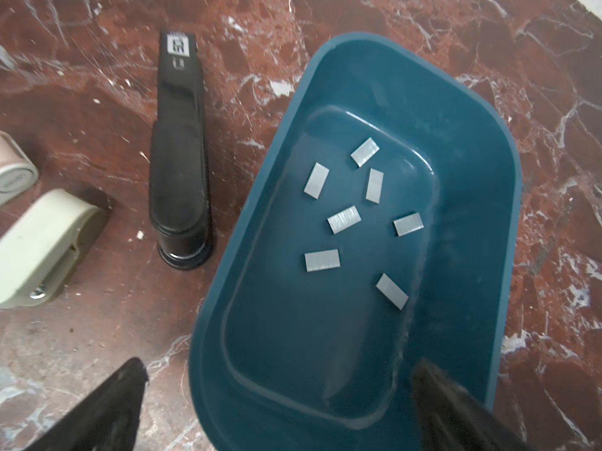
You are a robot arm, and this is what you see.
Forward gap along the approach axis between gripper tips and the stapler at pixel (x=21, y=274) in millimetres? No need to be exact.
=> 51
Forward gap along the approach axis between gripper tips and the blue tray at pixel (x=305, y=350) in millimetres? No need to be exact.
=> 72
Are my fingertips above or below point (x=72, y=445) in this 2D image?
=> Above.
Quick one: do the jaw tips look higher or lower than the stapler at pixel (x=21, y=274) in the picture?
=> Lower.
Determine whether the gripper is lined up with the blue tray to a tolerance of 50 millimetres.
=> No.
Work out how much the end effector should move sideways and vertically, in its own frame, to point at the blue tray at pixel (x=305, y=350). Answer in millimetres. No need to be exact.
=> right 23, down 82
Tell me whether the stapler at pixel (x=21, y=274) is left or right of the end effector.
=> left
